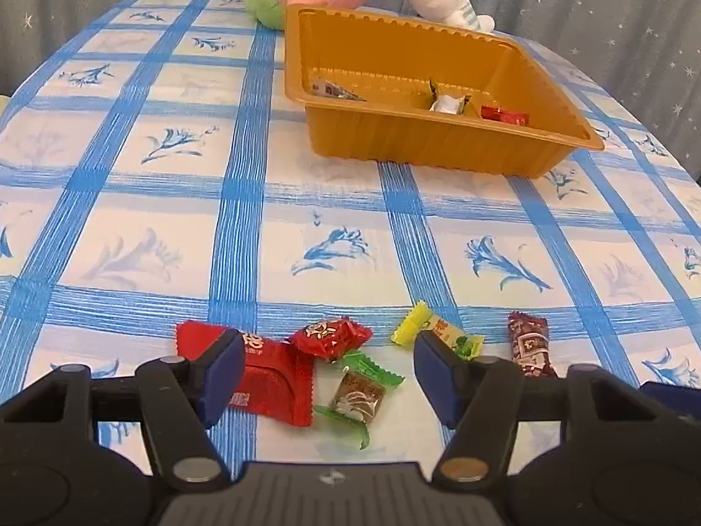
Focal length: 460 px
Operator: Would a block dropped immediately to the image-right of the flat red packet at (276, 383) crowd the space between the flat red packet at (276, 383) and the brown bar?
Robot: yes
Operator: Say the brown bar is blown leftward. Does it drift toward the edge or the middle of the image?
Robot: the middle
